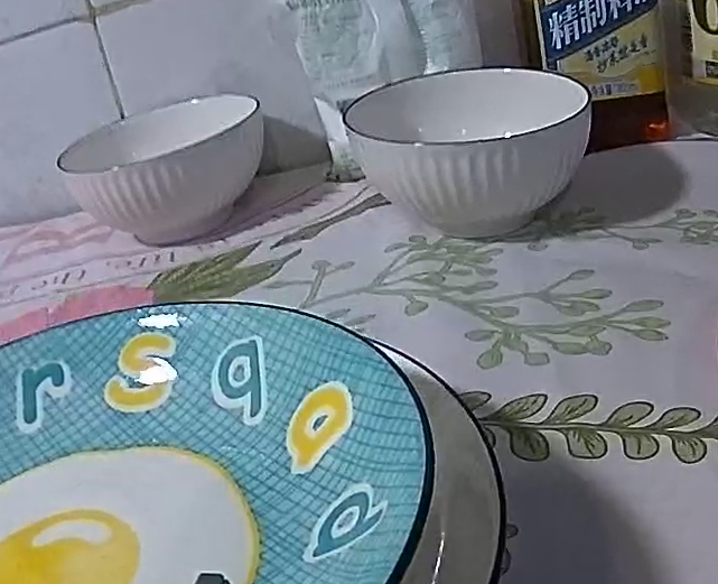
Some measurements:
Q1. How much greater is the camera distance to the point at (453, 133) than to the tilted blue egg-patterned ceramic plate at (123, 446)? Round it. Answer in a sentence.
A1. It's 21cm farther away.

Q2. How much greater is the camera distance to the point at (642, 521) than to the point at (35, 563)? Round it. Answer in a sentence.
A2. It's 4cm farther away.

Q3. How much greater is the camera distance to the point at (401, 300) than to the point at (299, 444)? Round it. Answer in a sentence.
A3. It's 16cm farther away.

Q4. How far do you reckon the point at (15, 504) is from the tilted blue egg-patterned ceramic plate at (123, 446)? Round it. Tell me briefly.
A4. Best guess: 4cm.

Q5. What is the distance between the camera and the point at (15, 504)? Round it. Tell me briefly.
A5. Roughly 21cm.

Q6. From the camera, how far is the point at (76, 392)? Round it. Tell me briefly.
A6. Estimated at 23cm.

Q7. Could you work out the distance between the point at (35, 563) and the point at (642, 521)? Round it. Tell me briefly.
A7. 17cm or so.

